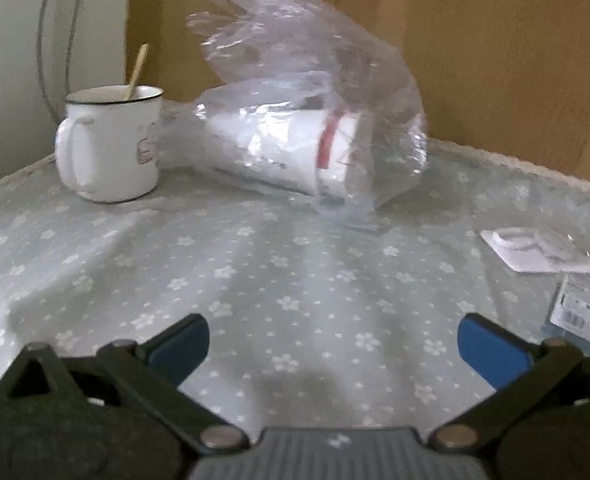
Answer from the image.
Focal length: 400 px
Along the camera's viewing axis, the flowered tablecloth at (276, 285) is 23 centimeters out.
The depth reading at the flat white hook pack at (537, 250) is 29 centimeters.
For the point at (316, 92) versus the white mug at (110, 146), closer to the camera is the white mug at (110, 146).
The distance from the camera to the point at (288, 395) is 16 centimeters.
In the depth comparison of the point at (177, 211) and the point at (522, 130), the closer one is the point at (177, 211).
